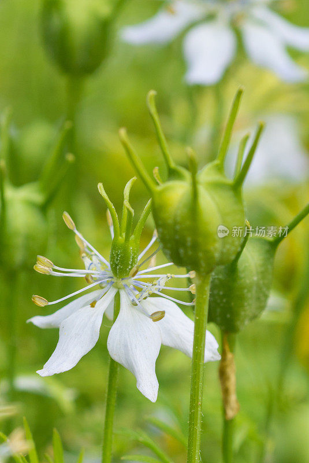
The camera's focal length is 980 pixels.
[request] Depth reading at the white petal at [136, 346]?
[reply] approx. 0.135 m
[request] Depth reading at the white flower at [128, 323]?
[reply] approx. 0.139 m
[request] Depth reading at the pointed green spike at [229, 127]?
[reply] approx. 0.124 m
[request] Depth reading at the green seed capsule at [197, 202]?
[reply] approx. 0.123 m
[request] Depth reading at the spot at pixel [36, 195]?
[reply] approx. 0.178 m
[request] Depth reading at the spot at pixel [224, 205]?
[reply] approx. 0.125 m
